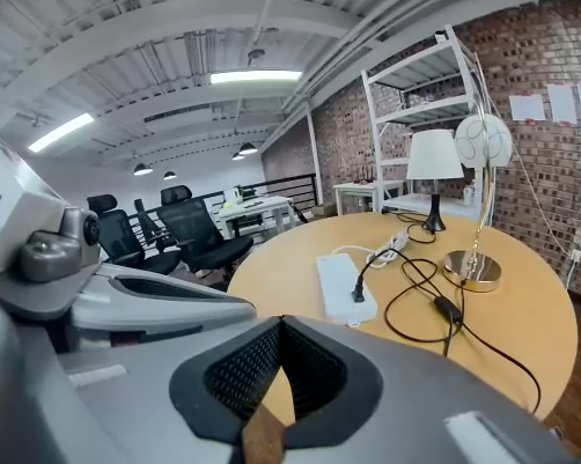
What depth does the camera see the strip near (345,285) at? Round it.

It's 0.3m away.

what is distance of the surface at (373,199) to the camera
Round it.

1.9m, roughly.

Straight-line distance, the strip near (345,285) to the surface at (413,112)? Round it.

Looks like 1.6m.

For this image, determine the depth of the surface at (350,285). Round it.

I'd say 0.3m.

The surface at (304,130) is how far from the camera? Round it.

The depth is 3.7m.

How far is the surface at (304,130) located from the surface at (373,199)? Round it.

About 2.7m, straight-line.

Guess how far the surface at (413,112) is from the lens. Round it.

I'd say 1.1m.

